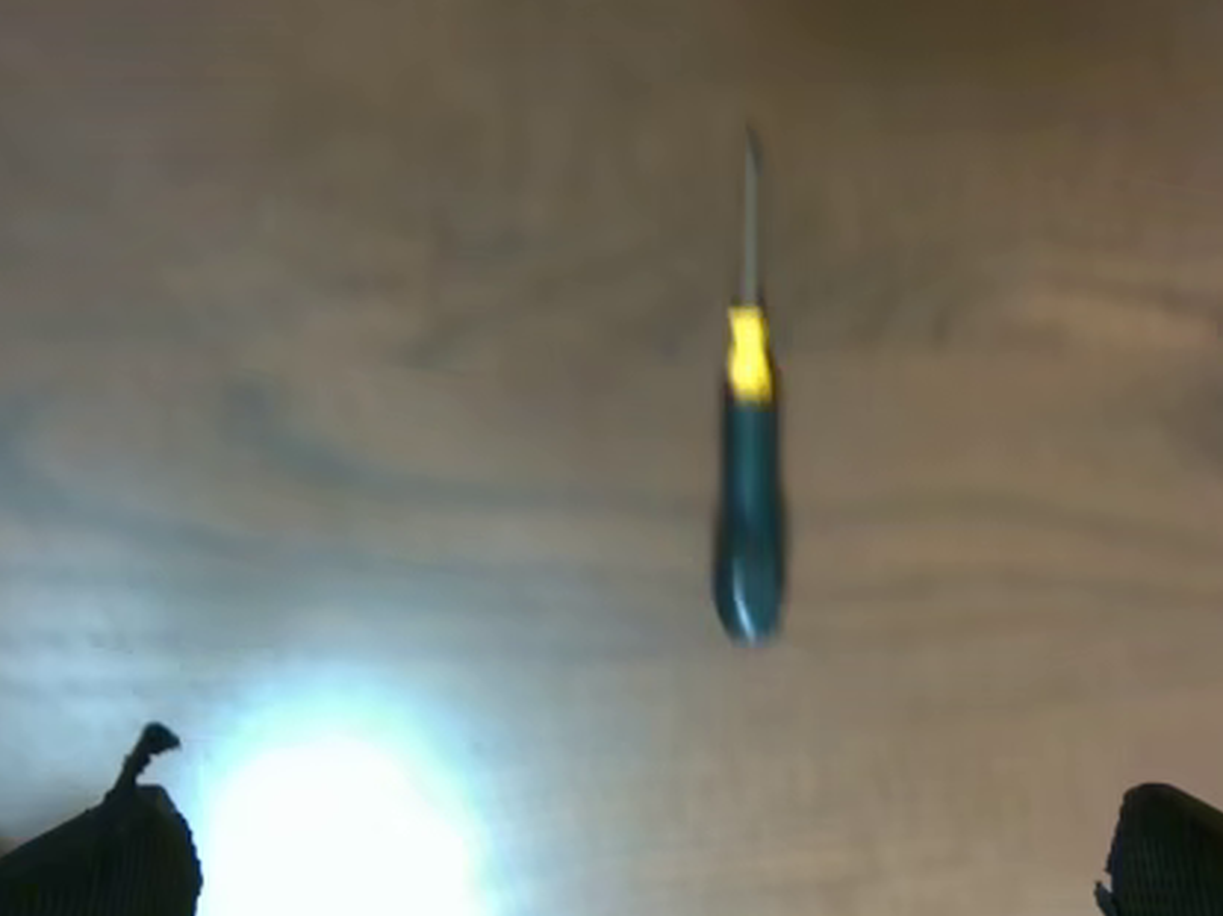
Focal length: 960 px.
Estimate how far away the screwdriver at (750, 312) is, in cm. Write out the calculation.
Real size: about 15.3 cm
Endpoints: (750, 131), (750, 643)
Size in pixels = 643 - 131 = 512 px
Depth = focal length * real size / size in pixels = 960 * 15.3 / 512 = 28.7 cm
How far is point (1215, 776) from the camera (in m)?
0.34
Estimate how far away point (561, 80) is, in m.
0.27
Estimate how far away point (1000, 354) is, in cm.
30.4
